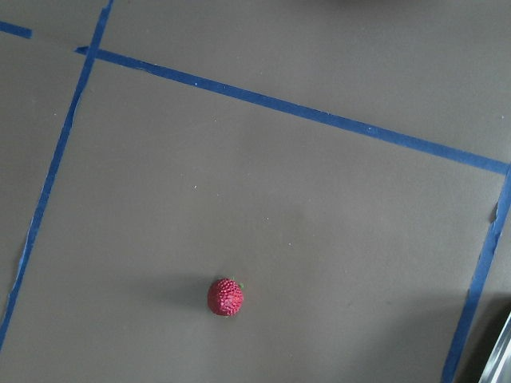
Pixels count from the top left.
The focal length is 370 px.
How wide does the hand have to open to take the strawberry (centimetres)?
About 3.0 cm.
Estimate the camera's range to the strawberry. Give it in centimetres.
About 30.6 cm.
